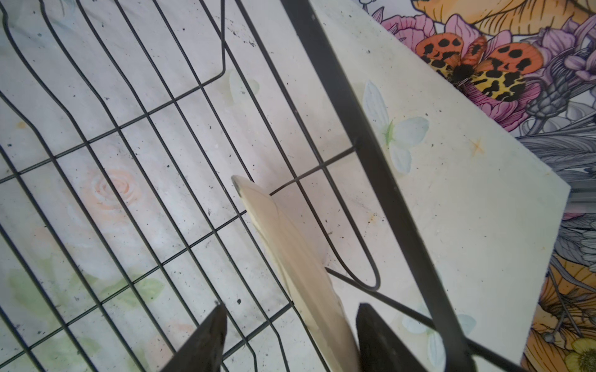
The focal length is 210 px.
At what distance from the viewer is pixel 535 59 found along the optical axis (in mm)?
244

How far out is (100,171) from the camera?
0.191 metres

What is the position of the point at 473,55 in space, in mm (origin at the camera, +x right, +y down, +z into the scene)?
(233, -171, 268)

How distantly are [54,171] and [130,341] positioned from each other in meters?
0.159

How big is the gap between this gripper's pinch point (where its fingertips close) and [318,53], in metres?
0.106

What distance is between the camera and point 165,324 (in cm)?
20.1

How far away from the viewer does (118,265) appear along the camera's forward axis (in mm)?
192

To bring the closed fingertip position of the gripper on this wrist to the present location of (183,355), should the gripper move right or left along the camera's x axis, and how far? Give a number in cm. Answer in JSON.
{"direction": "left", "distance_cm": 3.2}

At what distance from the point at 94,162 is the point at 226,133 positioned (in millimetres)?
119

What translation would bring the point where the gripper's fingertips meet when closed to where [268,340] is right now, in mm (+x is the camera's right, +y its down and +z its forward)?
(-24, 93, 129)

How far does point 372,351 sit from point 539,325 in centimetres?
50.7

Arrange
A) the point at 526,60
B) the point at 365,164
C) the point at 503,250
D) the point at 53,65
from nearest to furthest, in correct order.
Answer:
the point at 365,164
the point at 53,65
the point at 526,60
the point at 503,250

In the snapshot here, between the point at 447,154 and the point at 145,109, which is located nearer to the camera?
the point at 145,109

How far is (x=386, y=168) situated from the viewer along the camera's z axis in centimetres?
8.8

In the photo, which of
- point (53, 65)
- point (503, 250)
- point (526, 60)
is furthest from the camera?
point (503, 250)

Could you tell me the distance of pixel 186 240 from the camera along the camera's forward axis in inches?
8.11

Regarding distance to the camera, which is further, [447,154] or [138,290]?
[447,154]

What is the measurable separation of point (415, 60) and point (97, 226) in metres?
0.409

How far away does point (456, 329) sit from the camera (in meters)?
0.093

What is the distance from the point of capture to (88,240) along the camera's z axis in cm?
18.9

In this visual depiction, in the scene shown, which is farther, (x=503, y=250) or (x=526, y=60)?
(x=503, y=250)

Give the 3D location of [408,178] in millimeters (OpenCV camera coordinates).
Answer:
(153, -23, 274)

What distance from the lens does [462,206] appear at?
292mm

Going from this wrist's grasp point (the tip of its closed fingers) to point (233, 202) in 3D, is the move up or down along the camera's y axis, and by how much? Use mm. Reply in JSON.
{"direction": "up", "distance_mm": 45}

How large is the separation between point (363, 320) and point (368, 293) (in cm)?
19.5

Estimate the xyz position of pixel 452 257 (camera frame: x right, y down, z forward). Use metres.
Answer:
(0.220, 0.077, 0.285)

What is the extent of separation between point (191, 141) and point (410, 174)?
267 mm
